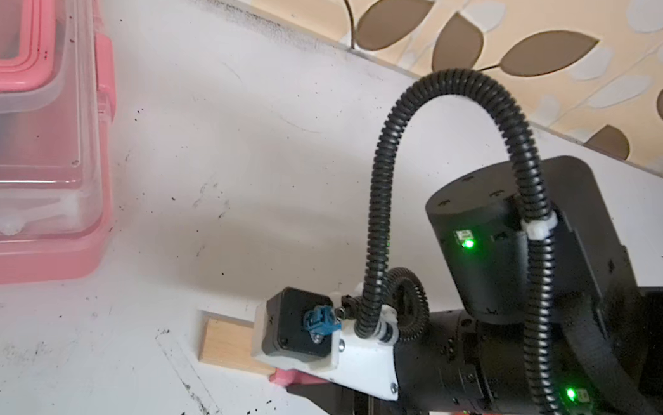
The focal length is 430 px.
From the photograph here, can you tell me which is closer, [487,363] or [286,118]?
[487,363]

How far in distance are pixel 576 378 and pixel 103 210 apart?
0.864 ft

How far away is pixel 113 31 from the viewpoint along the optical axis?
41.5cm

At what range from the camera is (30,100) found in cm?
22.0

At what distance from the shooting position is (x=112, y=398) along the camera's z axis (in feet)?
0.892

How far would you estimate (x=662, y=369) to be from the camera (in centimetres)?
18.9

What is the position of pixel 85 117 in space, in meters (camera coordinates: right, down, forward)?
(-0.144, -0.049, 0.234)

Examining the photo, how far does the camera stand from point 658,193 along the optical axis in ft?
2.522

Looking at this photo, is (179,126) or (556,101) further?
(556,101)

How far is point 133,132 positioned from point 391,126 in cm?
28.1

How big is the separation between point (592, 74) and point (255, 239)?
0.551 metres

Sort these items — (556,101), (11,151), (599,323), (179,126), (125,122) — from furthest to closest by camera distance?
(556,101) > (179,126) > (125,122) > (11,151) > (599,323)

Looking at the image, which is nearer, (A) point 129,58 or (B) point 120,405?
(B) point 120,405

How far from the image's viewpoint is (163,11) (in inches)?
17.98

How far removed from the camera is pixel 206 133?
0.410m

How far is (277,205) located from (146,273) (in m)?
0.139

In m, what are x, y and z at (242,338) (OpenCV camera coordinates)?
(-0.072, 0.098, 0.326)

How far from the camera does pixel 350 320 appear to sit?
0.768 ft

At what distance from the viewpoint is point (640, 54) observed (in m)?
0.634

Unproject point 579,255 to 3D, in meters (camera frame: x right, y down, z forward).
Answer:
(0.099, 0.019, 0.187)

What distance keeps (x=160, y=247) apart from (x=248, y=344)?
0.104 m

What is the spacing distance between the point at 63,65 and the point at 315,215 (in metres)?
0.251

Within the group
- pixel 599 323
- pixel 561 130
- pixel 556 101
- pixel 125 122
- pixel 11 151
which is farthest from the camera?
pixel 561 130
